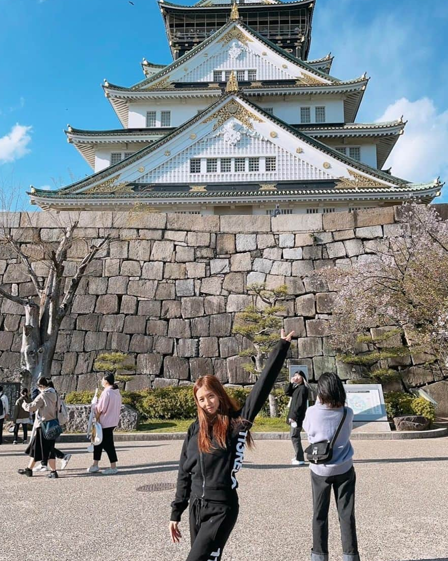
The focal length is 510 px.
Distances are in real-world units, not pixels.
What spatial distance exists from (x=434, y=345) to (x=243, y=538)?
32.5 feet

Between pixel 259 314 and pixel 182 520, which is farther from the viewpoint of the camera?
pixel 259 314

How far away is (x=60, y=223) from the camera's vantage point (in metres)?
17.2

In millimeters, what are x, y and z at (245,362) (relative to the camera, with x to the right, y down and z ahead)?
(668, 2475, 15417)

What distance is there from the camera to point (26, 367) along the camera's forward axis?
1240 cm

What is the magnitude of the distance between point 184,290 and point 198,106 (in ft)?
52.4

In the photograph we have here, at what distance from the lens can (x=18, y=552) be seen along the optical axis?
4199mm

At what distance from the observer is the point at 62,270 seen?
46.0 feet

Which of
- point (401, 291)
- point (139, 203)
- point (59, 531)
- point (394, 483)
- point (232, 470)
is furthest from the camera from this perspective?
point (139, 203)

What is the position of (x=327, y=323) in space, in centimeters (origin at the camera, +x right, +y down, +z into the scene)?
(311, 129, 1525)

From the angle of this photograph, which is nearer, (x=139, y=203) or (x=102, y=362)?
(x=102, y=362)

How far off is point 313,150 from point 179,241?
8.59 m

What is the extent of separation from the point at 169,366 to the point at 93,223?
18.2ft

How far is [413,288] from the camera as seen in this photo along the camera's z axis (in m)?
12.9

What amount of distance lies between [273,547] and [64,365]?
1274cm

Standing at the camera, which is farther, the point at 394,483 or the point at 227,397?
the point at 394,483

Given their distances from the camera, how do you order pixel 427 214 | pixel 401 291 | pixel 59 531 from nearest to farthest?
pixel 59 531 → pixel 401 291 → pixel 427 214

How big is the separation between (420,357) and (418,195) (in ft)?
26.5

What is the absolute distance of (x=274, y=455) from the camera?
8.98 metres

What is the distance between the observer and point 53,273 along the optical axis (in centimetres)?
1333

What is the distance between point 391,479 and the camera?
6684 mm

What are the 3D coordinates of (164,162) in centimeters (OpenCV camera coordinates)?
(-259, -512, 2253)

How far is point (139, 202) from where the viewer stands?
20.3 metres
